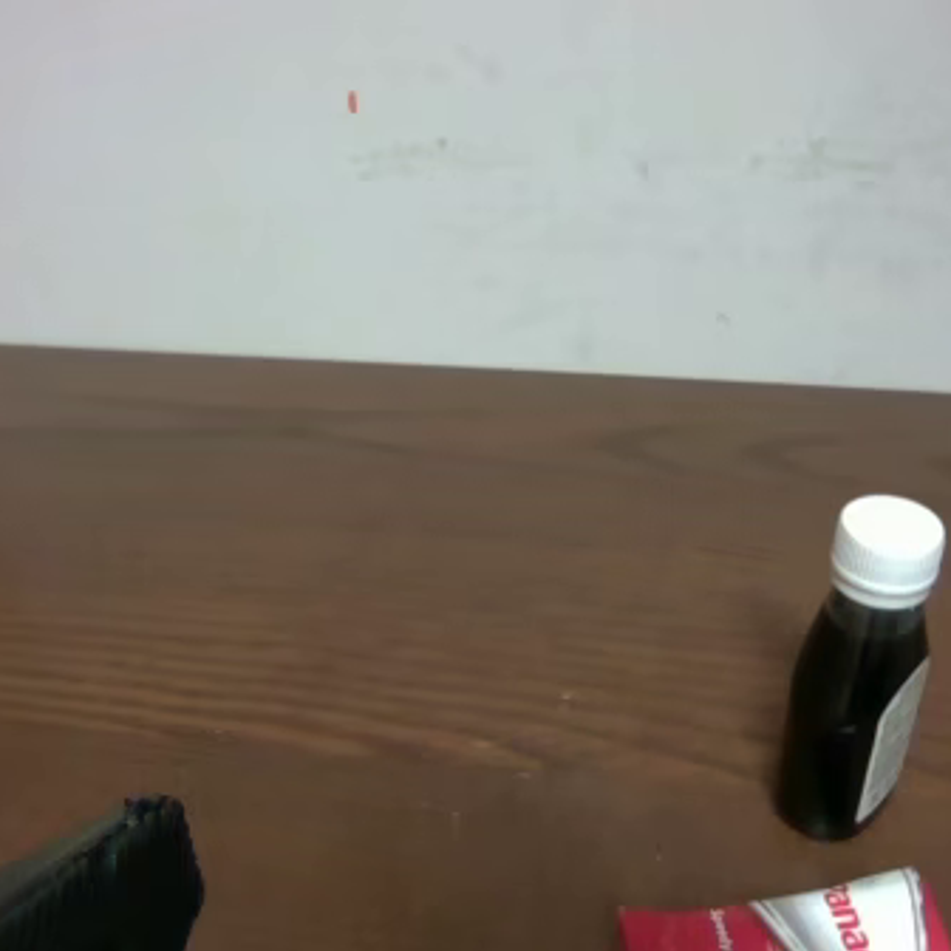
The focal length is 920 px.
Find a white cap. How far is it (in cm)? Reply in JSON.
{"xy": [890, 533], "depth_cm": 25.6}
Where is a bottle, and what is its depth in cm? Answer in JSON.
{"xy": [864, 660], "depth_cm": 26.8}
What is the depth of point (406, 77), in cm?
52.1
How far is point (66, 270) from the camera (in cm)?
61.0
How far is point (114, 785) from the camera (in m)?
0.315
